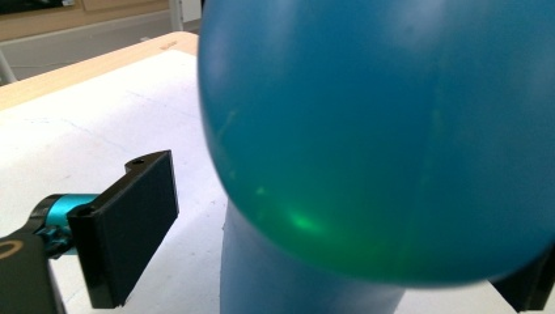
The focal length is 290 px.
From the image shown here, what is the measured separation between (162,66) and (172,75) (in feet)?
0.093

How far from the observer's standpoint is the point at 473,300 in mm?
180

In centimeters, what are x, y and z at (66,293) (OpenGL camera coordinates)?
(-11.1, -7.2, -14.8)

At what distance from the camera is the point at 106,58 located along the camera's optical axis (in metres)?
0.390

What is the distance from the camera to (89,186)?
20.5 cm

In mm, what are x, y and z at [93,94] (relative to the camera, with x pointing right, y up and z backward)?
(-194, 65, -297)

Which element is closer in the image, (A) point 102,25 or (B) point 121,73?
(B) point 121,73

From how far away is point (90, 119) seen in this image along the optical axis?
265 mm

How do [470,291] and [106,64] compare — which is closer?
[470,291]

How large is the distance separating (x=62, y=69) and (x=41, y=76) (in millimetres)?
24

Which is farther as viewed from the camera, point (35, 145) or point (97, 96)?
point (97, 96)

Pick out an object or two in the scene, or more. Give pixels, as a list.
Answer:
- bottle [380, 131]

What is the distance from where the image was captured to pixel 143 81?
1.094ft

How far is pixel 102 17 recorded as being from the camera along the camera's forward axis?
5.341ft

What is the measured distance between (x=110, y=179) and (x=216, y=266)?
0.109 metres

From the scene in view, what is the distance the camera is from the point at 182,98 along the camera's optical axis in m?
0.316

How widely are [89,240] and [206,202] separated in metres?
0.151

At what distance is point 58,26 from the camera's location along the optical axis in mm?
1539
